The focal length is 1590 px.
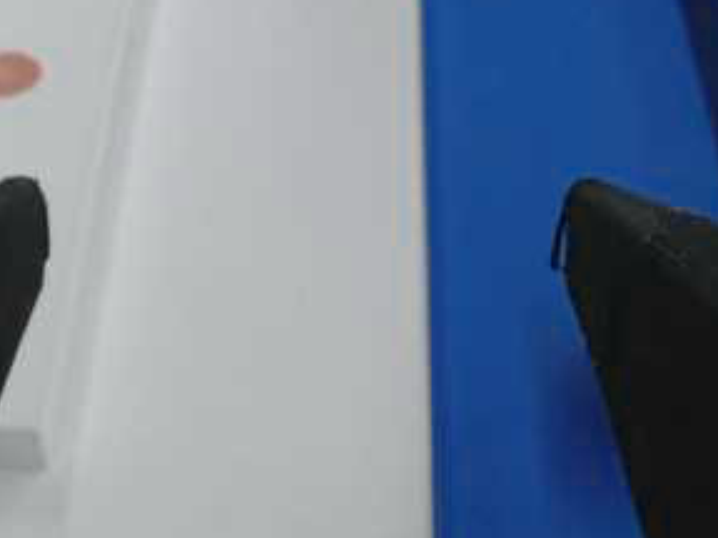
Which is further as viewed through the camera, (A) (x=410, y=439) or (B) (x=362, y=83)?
(B) (x=362, y=83)

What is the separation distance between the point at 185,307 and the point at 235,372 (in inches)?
0.89

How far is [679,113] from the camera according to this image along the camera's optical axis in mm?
429

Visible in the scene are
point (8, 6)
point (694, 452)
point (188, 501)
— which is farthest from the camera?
point (8, 6)

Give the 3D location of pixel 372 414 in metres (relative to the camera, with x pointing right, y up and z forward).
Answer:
(0.003, -0.033, 0.363)

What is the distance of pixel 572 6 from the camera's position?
45.7cm

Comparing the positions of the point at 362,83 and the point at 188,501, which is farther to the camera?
the point at 362,83

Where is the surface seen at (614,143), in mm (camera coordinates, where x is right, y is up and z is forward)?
(67, 33, 421)

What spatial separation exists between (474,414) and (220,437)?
0.058m

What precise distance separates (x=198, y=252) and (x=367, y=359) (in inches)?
2.06

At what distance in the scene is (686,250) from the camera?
0.441ft

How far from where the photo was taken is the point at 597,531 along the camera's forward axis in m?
0.347

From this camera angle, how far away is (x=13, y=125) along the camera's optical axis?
1.276 feet

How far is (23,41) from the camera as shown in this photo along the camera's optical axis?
40.8 cm

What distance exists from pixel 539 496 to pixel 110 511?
93 millimetres

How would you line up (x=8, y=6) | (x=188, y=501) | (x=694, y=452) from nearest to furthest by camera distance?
(x=694, y=452), (x=188, y=501), (x=8, y=6)

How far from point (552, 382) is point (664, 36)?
127 mm

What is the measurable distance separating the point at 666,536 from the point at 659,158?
0.951 feet

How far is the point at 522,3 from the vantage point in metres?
0.457

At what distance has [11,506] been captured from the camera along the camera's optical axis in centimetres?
34.5

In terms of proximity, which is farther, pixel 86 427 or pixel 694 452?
pixel 86 427

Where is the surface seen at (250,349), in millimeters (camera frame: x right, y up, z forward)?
(-25, -19, 373)

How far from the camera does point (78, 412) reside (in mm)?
360
